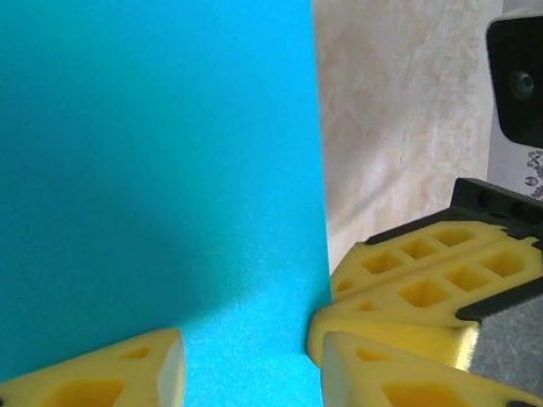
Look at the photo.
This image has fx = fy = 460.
Query: What is the Euclidean distance between the point at (286, 207) and the point at (433, 87)?
A. 0.258 metres
B. 0.173 metres
Result: A
Query: Depth-wise, the point at (286, 207) or the point at (433, 87): which comes first?
A. the point at (286, 207)
B. the point at (433, 87)
Result: A
Query: Please determine whether the point at (226, 87) is closer to the camera than the point at (421, 115).
A. Yes
B. No
Result: A
Query: How far off is the point at (455, 237) from whoever took this picture?
A. 0.096 metres
B. 0.145 metres
Result: B
Query: So how far away from us is the point at (169, 68) in this picture?
A. 0.083 metres
B. 0.046 metres
C. 0.025 metres
D. 0.150 metres
Result: A
Query: Guess how far the point at (170, 242) is from the lens.
A. 0.091 metres
B. 0.043 metres
C. 0.404 metres
D. 0.192 metres
Result: A
